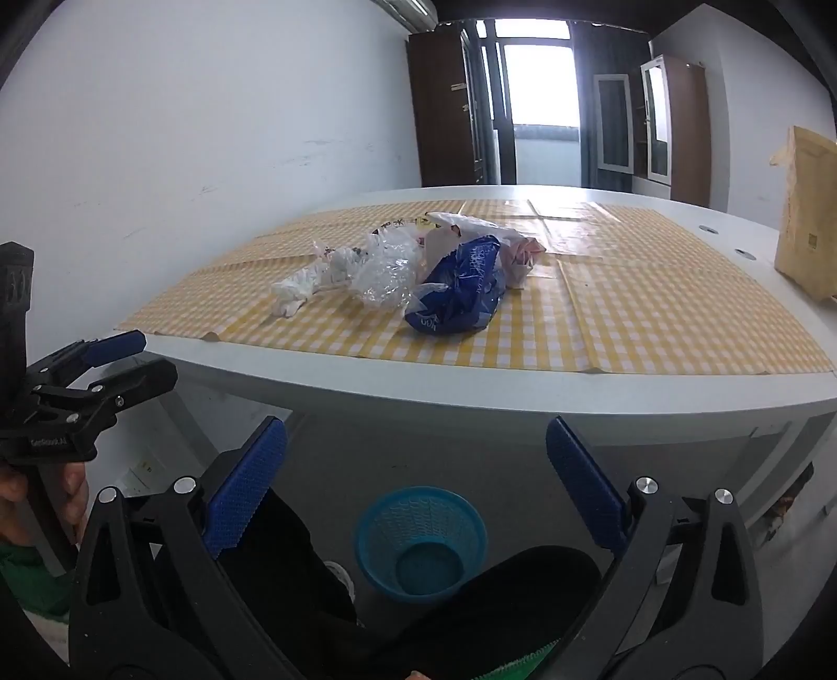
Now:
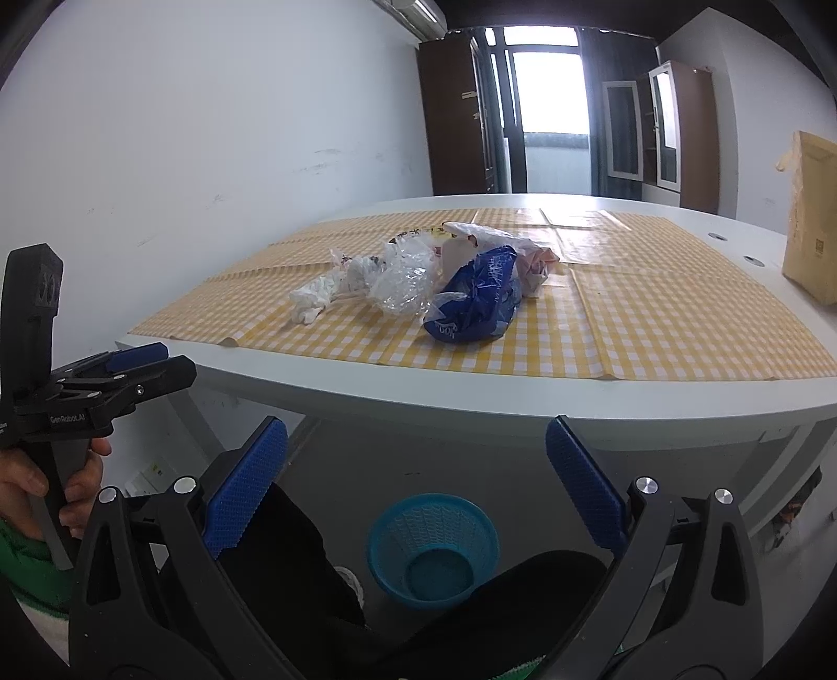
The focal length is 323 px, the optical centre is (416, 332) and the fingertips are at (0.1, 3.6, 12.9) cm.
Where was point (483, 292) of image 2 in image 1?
[465, 283]
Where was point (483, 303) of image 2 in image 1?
[465, 294]
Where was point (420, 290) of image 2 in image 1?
[402, 281]
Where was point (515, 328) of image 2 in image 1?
[498, 320]
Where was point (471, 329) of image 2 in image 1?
[453, 321]
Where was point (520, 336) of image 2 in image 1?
[504, 328]
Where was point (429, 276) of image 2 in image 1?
[411, 267]
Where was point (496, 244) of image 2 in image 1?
[480, 234]
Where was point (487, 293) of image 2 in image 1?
[470, 284]
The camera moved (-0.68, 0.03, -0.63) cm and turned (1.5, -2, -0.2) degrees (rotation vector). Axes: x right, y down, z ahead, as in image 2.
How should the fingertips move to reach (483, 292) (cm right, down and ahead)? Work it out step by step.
Match in image 1: (465, 283)
Lens distortion: small
Without the rotation = (465, 283) rotated by (-1.5, 2, 0.2) degrees = (477, 292)
Shift in x = 477 - 483 = -6 px, too small to triangulate
Depth ~ 26.9 cm
Right of the camera = (x - centre x) * depth / focal length = (483 - 416) * 26.9 / 323 = 5.6 cm
Down from the camera = (y - centre y) * depth / focal length = (292 - 332) * 26.9 / 323 = -3.3 cm
From the fingertips = (right, down, depth) - fingertips = (5.6, -3.3, 26.9) - (0.1, 3.6, 12.9) = (5.5, -6.9, 14.0) cm
Would the fingertips close on that exact spot? no
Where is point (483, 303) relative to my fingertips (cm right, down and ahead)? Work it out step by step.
Match in image 1: (465, 294)
Lens distortion: small
Without the rotation = (465, 294) rotated by (-1.5, 2, 0.2) degrees = (477, 303)
Shift in x = 477 - 483 = -6 px, too small to triangulate
Depth ~ 26.8 cm
Right of the camera ~ 5.7 cm
Down from the camera ~ -2.5 cm
From the fingertips = (right, down, depth) - fingertips = (5.7, -2.5, 26.8) - (0.1, 3.6, 12.9) = (5.6, -6.1, 13.9) cm
Would the fingertips close on that exact spot? no
